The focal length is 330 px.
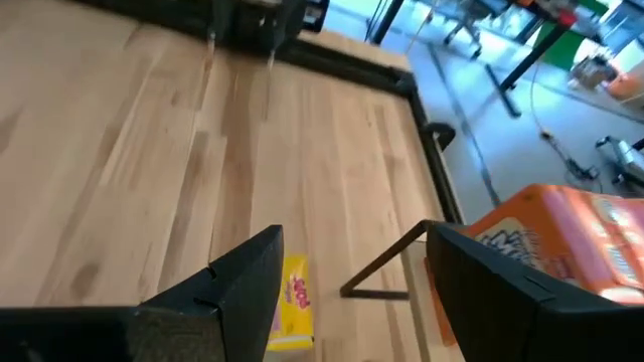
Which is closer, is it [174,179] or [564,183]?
[174,179]

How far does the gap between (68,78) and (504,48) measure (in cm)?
449.9

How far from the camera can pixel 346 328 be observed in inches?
15.09

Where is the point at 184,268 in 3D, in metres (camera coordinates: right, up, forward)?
(-0.157, -0.096, 0.354)

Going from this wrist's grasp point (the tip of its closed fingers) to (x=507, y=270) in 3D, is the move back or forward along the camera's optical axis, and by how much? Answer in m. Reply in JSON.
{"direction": "back", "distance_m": 0.038}

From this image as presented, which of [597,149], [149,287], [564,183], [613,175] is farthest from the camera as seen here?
[597,149]

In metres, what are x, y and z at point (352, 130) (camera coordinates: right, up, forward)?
(0.044, 0.094, 0.599)

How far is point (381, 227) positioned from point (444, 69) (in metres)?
2.922

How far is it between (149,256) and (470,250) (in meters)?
0.355

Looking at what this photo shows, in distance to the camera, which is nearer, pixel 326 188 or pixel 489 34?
pixel 326 188

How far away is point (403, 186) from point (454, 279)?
0.486 metres

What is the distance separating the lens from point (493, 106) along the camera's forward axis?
2960 millimetres

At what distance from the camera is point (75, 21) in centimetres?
50.0

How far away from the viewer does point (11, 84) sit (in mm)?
401

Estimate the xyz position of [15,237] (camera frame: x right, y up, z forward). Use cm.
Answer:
(-30.3, -5.5, 31.3)

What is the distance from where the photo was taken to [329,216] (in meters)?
0.467

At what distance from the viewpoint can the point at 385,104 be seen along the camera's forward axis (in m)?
0.690

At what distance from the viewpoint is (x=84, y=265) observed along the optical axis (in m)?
0.321

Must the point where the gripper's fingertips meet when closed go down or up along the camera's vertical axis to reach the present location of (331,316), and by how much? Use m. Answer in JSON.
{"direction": "down", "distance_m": 0.141}

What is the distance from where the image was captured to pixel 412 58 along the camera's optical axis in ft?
9.506

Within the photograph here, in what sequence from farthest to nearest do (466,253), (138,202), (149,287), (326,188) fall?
1. (326,188)
2. (138,202)
3. (149,287)
4. (466,253)

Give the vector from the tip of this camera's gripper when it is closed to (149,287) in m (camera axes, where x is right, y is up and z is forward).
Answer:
(-0.194, -0.090, 0.222)

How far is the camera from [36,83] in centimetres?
41.4

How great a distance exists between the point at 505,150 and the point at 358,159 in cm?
245.3

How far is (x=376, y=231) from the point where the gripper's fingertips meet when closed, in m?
0.383

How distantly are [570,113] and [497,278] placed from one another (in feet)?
14.374

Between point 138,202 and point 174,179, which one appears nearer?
point 138,202
